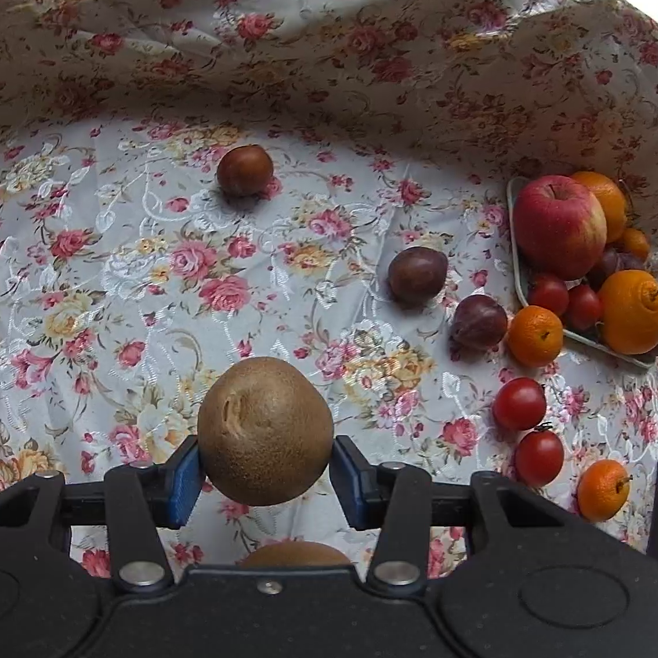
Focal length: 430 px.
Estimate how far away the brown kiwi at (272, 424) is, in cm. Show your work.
Real size ≈ 4.3 cm
Opposite edges: (213, 483), (312, 385)
Apparent size = sqrt((312 - 213)^2 + (483 - 385)^2) = 139 px
Depth = focal length * real size / apparent size = 430 * 4.3 / 139 = 13.3 cm
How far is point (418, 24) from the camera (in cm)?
22.8
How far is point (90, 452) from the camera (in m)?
0.206
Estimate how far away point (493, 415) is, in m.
0.247
